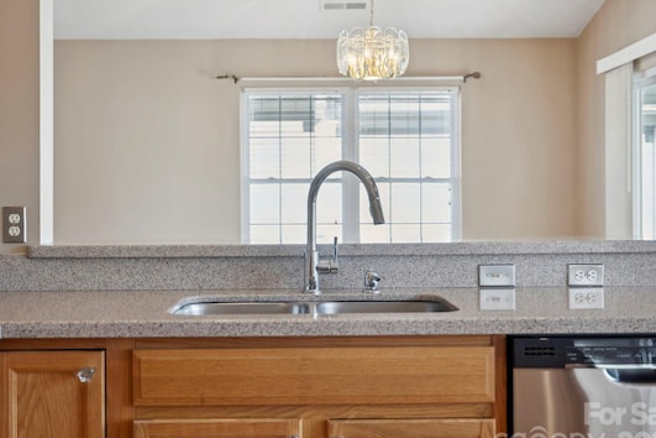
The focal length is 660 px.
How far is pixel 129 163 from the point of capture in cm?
552

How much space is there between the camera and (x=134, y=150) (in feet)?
18.1

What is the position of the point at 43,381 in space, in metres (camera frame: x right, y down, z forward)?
(-0.61, 0.35, 1.40)

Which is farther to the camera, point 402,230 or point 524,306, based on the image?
point 402,230

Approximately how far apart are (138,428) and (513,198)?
476 cm

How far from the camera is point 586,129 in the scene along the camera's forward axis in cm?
552

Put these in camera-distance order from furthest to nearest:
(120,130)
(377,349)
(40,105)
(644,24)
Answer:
(120,130) > (644,24) > (40,105) > (377,349)

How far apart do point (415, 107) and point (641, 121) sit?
5.79ft

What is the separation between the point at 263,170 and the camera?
222 inches

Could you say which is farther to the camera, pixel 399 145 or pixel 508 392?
pixel 399 145

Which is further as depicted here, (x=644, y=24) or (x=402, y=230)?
(x=402, y=230)

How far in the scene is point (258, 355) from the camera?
1.41 m

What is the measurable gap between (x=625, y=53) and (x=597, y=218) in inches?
51.6

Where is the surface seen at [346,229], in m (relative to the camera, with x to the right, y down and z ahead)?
(0.16, 0.09, 5.64)

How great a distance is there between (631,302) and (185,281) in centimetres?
121

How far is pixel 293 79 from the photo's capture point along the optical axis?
557 cm

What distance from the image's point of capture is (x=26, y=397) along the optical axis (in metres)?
1.40

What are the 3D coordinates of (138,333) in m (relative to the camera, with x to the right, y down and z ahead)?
(-0.40, 0.24, 1.39)

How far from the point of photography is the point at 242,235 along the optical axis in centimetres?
562

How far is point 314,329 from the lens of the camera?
1.40 metres

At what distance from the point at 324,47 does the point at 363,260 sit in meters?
3.98

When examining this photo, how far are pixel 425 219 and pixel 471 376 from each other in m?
4.33

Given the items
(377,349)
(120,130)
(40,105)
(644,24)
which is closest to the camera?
(377,349)
